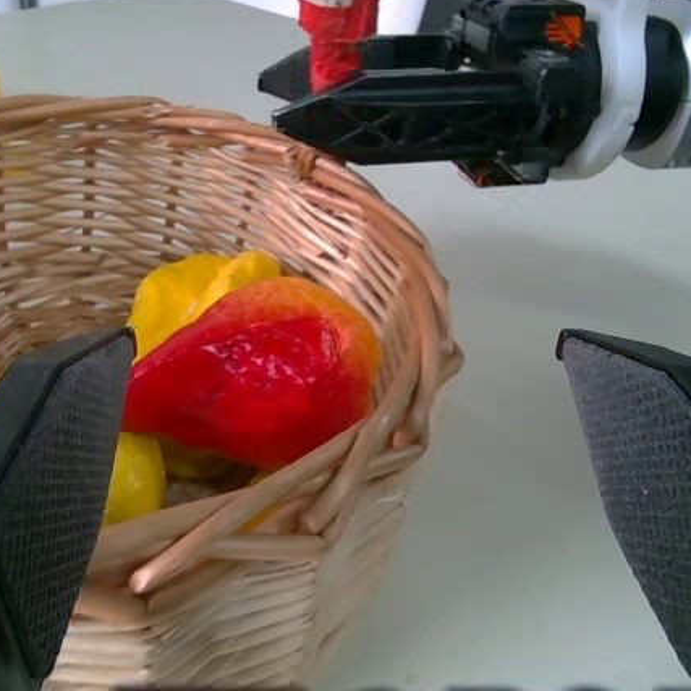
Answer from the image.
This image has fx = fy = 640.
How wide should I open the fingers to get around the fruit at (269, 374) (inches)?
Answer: 2.2
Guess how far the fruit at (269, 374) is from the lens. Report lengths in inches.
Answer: 6.4
